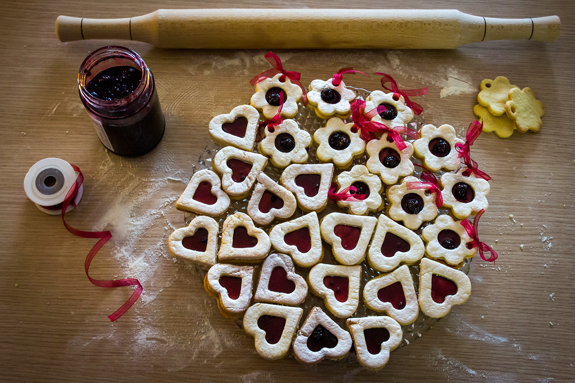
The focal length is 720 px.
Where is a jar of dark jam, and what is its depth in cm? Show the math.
Pixel: (121, 100)
Opposite edges: (100, 48), (142, 154)
Size in pixels = sqrt((142 - 100)**2 + (154 - 48)**2) = 114 px
Physical size ~ 9.3 cm
Distance = focal length * physical size / size in pixels = 720 * 9.3 / 114 = 58.7 cm
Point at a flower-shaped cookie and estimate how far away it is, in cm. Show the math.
Pixel: (273, 97)
Opposite edges: (252, 95), (301, 98)
Size in pixels = sqrt((301 - 252)**2 + (98 - 95)**2) = 49 px
Physical size ~ 4.2 cm
Distance = focal length * physical size / size in pixels = 720 * 4.2 / 49 = 61.7 cm
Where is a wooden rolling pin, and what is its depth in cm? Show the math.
Pixel: (307, 29)
Opposite edges: (55, 29), (559, 29)
Size in pixels = 559 - 55 = 504 px
Physical size ~ 45.9 cm
Distance = focal length * physical size / size in pixels = 720 * 45.9 / 504 = 65.6 cm
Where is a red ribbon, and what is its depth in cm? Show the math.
Pixel: (95, 250)
Opposite edges: (72, 165), (126, 310)
Size in pixels = sqrt((126 - 72)**2 + (310 - 165)**2) = 155 px
Physical size ~ 13.0 cm
Distance = focal length * physical size / size in pixels = 720 * 13.0 / 155 = 60.4 cm
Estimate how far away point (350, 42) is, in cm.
66.5
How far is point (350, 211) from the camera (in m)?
0.59
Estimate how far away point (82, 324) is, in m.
0.60
